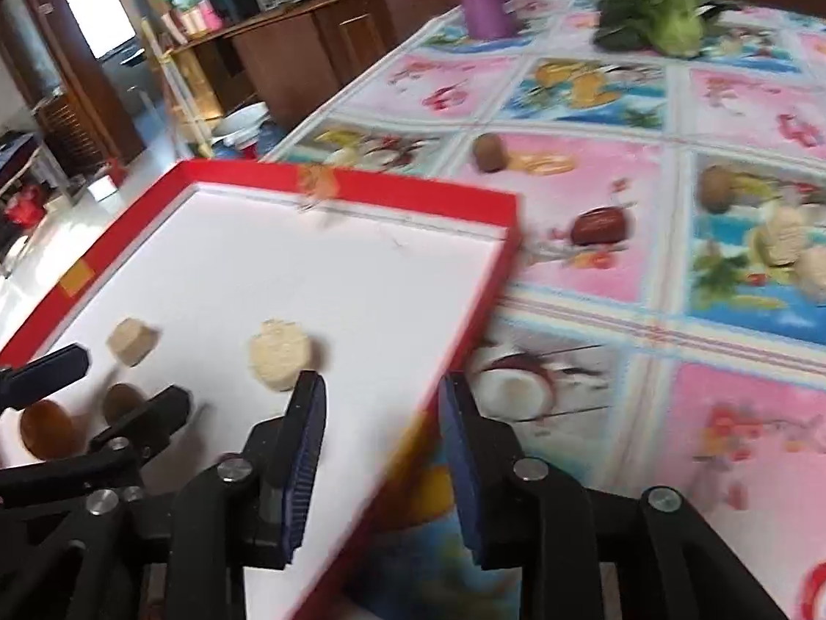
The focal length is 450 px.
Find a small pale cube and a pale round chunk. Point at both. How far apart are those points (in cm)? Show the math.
Small pale cube: pixel (131, 338), depth ≈ 20.8 cm
Pale round chunk: pixel (278, 351), depth ≈ 17.8 cm
Gap across the image ≈ 8.8 cm
Depth gap = 20.8 − 17.8 = 3.0 cm
Distance = √(gap across the image² + depth gap²) = √(8.8² + 3.0²) = 9.3 cm
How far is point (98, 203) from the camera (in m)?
2.757
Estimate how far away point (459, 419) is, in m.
0.087
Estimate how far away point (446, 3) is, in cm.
119.8
